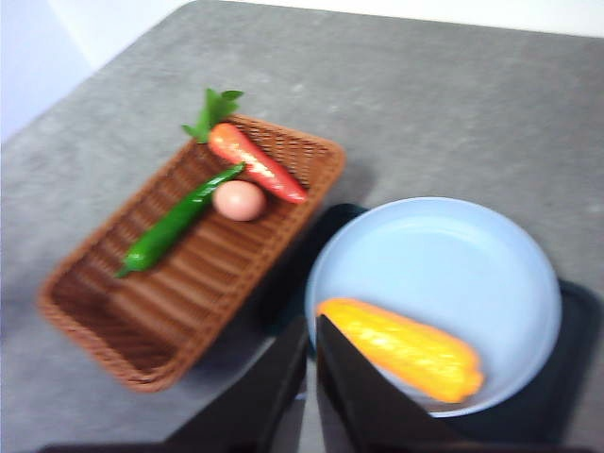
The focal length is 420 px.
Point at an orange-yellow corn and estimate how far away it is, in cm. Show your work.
Location: (401, 350)
Endpoints: (320, 305), (480, 385)
Apparent size = sqrt((480 - 320)^2 + (385 - 305)^2) = 179 px
Real size: about 13.7 cm
Distance from the camera = focal length * real size / apparent size = 420 * 13.7 / 179 = 32.1 cm
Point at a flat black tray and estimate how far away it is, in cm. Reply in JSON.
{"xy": [576, 312], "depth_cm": 35.2}
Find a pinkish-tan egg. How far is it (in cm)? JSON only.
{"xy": [238, 200], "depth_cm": 45.7}
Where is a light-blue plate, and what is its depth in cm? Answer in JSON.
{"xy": [444, 256], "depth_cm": 40.3}
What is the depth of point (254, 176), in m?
0.48
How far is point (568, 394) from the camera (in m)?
0.31
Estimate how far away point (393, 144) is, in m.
0.53
